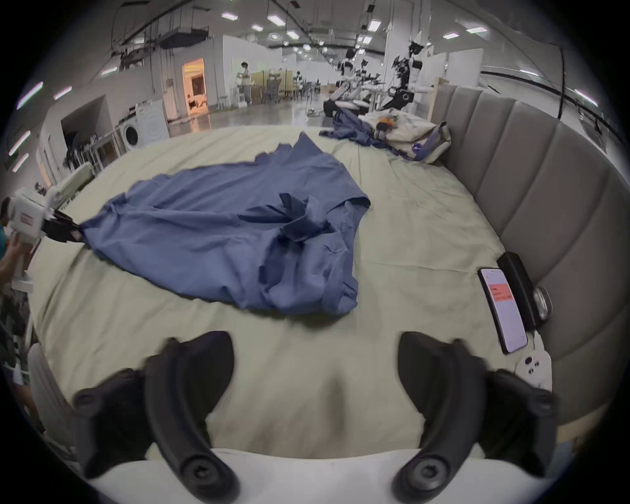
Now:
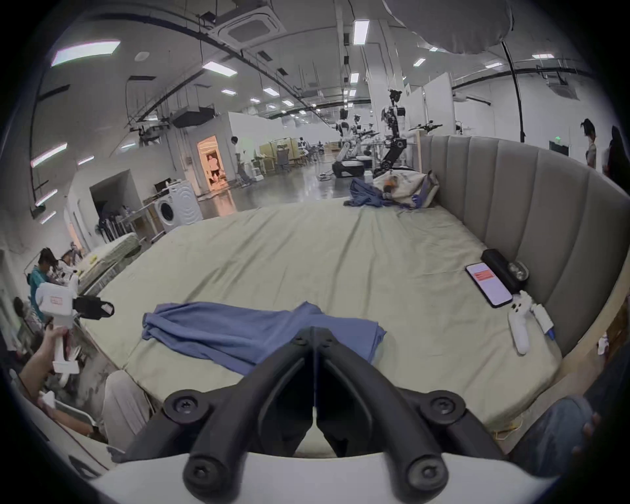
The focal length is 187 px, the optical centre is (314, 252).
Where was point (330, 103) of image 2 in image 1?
[340, 45]
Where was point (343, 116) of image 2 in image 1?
[349, 56]
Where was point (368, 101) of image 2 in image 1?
[382, 54]
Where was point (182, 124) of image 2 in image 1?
[169, 46]
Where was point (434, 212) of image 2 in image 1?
[438, 172]
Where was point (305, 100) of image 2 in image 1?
[312, 36]
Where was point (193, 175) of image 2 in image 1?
[172, 97]
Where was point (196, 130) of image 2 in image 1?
[184, 52]
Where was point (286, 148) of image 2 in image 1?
[278, 78]
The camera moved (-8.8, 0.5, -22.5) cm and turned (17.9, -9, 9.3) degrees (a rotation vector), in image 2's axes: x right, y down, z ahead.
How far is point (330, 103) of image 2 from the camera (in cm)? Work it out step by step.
In image 1: (340, 45)
Lens distortion: too large to triangulate
Depth by eye ≈ 566.7 cm
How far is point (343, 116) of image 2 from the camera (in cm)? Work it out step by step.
In image 1: (349, 56)
Lens distortion: too large to triangulate
Depth by eye ≈ 337.5 cm
